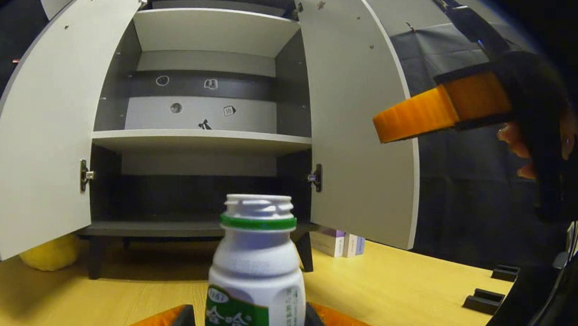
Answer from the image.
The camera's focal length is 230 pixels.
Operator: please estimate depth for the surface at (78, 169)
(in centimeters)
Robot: Roughly 26.4cm.
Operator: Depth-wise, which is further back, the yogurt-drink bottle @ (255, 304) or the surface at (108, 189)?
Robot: The surface at (108, 189) is the more distant one.
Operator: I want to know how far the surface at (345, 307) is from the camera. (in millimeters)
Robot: Around 307mm.
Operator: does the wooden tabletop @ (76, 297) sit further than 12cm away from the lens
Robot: Yes
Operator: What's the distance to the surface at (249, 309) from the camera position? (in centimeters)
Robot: About 8.0cm.
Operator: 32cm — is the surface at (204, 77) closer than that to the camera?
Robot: No
